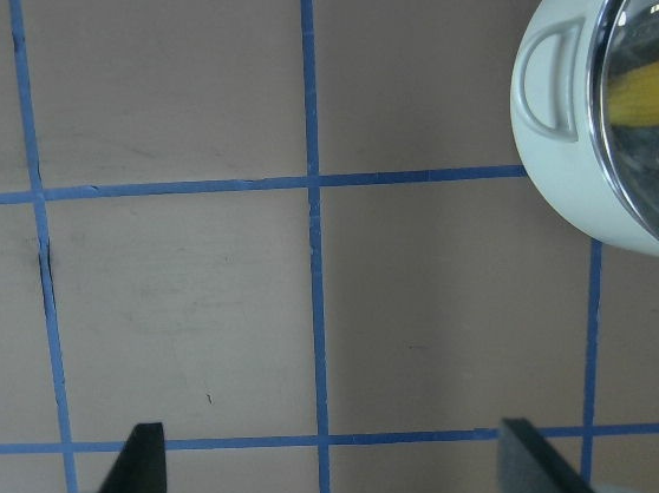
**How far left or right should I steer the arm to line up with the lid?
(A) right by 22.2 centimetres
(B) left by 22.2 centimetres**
A

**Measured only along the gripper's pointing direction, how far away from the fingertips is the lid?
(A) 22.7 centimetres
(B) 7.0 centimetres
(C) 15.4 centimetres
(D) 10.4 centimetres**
A

